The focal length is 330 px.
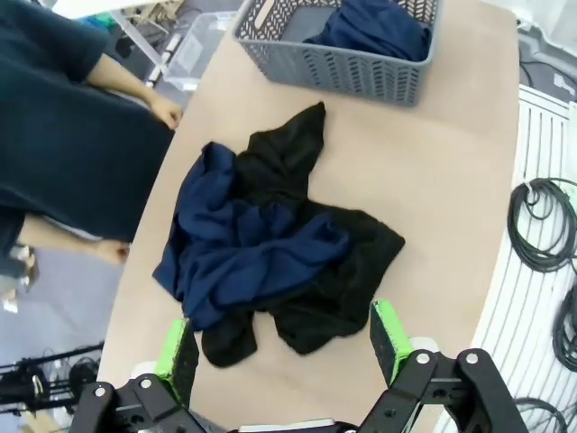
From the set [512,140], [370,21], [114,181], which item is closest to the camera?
[370,21]

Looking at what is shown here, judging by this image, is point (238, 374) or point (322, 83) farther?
point (322, 83)

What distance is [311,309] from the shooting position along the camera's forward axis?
406 mm

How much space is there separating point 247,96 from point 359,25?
0.25 meters

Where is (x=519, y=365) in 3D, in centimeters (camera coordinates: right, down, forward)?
(44.0, 27.9, 45.9)

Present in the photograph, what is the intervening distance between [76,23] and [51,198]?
36.9 cm

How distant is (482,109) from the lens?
0.44m

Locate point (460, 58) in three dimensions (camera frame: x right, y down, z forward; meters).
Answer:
(0.304, -0.282, 0.468)

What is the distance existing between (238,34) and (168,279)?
415mm

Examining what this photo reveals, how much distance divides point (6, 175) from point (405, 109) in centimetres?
70.2

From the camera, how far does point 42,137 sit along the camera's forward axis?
18.27 inches

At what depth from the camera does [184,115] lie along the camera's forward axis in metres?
0.60

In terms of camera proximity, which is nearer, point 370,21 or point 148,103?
point 370,21

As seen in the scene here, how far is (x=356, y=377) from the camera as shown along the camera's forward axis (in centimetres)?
41.9

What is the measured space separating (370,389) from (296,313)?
0.16m

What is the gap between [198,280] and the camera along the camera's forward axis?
39.0 cm

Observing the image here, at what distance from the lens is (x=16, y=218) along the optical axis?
0.53 meters

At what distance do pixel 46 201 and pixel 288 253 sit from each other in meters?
0.51

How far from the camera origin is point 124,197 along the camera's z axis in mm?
684

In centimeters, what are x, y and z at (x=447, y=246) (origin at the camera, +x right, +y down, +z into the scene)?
(22.7, 4.0, 42.3)

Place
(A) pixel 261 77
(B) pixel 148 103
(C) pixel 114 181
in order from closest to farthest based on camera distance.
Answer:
(A) pixel 261 77, (C) pixel 114 181, (B) pixel 148 103

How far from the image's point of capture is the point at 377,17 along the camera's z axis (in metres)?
0.39

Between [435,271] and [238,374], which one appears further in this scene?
[238,374]
